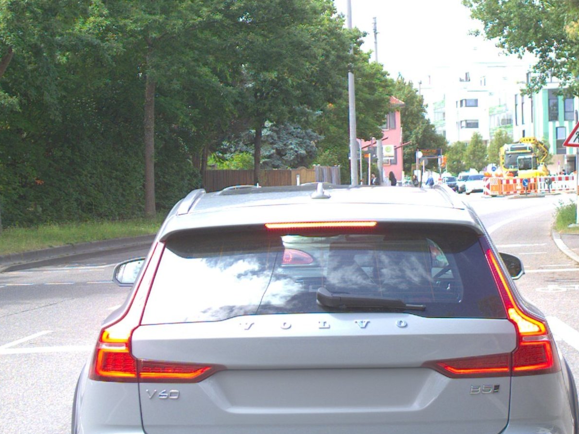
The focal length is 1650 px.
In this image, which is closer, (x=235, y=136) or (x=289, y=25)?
(x=289, y=25)

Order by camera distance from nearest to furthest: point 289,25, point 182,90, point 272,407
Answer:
point 272,407, point 289,25, point 182,90

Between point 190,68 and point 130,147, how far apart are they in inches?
414

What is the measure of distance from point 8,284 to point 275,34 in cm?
2368

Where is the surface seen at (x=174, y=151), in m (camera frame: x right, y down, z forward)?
(-4.17, -2.37, 59.89)

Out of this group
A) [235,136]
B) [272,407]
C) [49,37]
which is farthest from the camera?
[235,136]

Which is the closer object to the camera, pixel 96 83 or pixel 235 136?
pixel 96 83

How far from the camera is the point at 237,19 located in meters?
46.6

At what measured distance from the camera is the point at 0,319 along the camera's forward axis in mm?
20479

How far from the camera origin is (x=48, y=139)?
171ft

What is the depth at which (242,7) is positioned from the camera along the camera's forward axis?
4707 centimetres

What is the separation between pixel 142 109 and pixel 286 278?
51.9m

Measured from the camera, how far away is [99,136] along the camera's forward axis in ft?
176

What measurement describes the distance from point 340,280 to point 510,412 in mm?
1721

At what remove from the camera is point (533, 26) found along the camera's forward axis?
128ft

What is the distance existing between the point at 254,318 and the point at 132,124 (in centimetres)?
5109

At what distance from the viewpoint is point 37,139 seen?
51.3 metres

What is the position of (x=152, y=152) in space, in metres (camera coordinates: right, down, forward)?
(-4.80, -2.24, 57.96)

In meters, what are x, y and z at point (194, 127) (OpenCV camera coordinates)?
(-3.44, -3.21, 59.77)

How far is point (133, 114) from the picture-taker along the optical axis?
187 feet

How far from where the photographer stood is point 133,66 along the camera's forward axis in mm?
51773

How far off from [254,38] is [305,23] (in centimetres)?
335
